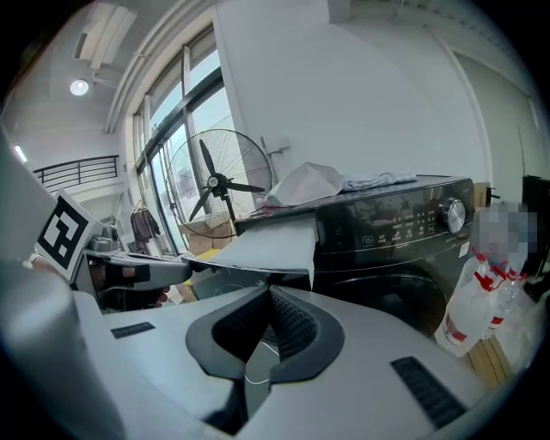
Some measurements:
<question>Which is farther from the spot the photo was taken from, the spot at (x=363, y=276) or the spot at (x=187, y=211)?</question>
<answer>spot at (x=187, y=211)</answer>
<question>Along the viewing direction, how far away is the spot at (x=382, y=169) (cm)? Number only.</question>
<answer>69.5</answer>
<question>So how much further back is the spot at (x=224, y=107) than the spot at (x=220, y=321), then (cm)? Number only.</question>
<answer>122.3</answer>
